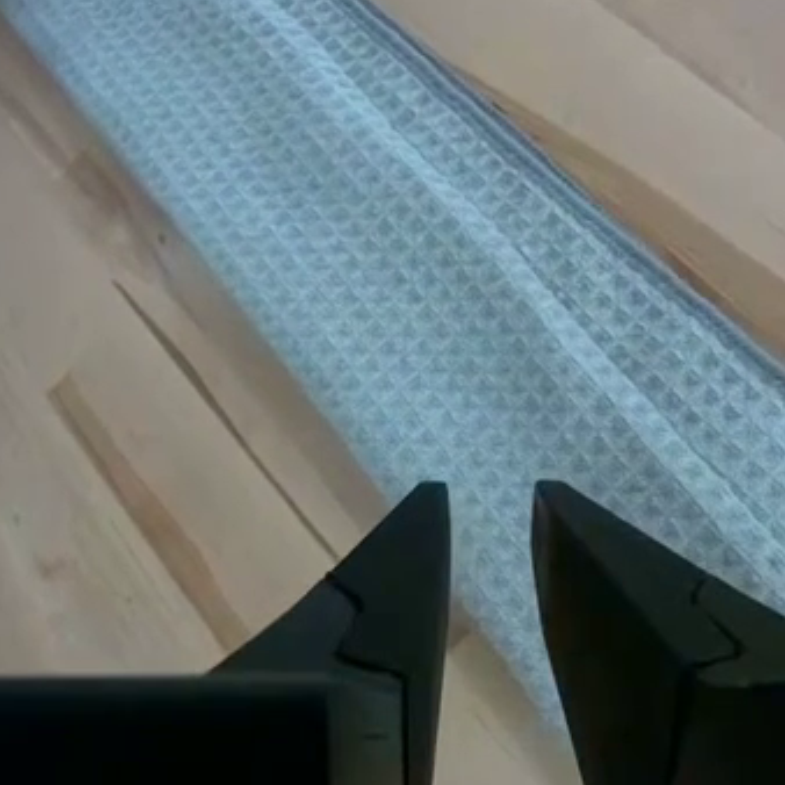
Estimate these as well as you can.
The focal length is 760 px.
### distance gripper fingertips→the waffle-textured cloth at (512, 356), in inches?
Looks like 4.5 inches.

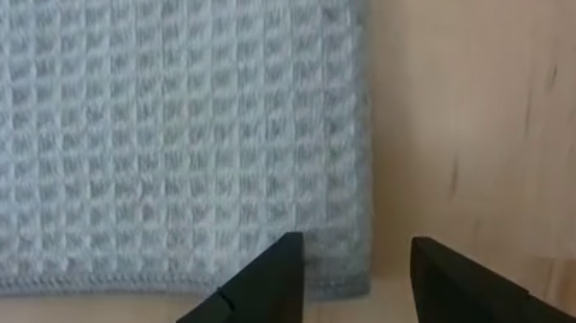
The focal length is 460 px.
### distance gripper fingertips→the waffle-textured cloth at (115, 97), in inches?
Looks like 3.0 inches.

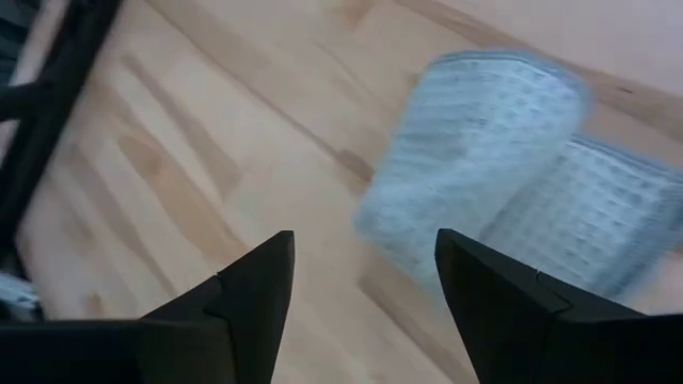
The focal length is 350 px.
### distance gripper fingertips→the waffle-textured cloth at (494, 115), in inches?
Looks like 2.8 inches.

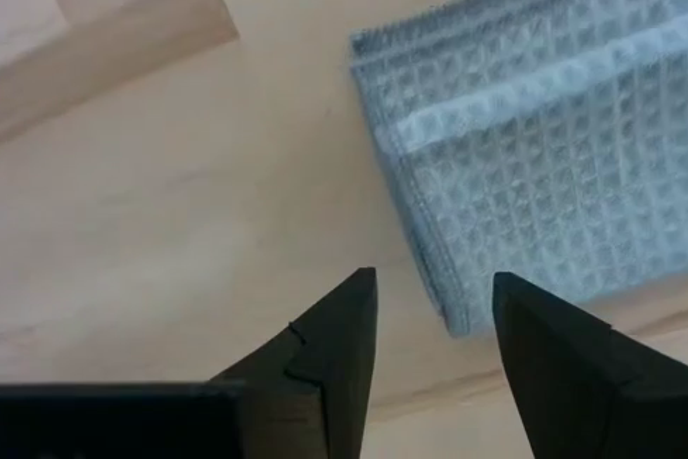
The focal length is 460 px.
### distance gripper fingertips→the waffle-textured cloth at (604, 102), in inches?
Looks like 3.2 inches.

